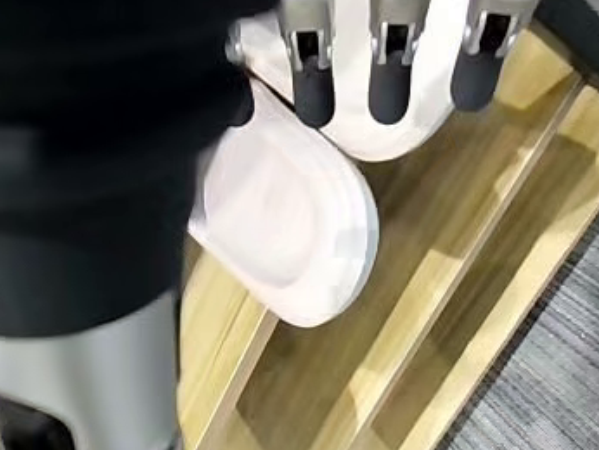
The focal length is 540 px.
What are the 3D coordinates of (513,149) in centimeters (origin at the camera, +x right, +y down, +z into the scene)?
(16.3, -5.8, 42.5)

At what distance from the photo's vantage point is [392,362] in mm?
480

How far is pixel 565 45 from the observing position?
31.5cm

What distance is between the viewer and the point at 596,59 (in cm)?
33.8

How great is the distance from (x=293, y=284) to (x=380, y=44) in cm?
13.1

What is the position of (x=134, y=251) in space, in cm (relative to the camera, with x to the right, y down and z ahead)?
(-1.7, 0.3, 5.7)

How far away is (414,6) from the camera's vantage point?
0.487 feet

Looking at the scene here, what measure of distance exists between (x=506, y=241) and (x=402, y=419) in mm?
246

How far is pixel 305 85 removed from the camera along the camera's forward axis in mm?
163

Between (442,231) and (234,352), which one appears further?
(442,231)

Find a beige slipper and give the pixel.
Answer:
[284, 213]

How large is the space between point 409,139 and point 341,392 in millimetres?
322

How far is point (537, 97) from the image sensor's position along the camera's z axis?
416 mm

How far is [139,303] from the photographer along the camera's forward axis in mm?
60

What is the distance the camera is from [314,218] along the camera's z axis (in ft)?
0.865

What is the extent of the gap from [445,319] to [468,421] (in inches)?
6.81

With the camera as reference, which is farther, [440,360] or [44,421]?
[440,360]

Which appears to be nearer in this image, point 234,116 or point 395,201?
point 234,116
